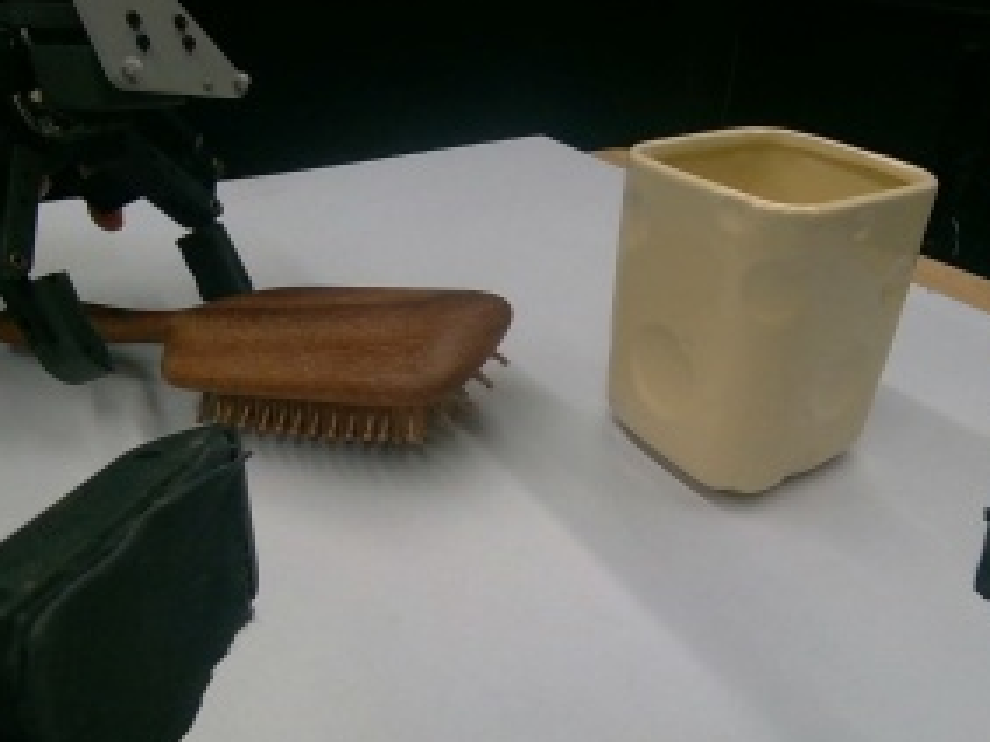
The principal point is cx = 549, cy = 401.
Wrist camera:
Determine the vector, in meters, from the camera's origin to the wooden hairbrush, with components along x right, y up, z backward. [-0.072, 0.012, -0.257]
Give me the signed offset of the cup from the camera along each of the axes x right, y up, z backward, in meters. [0.062, 0.052, -0.211]
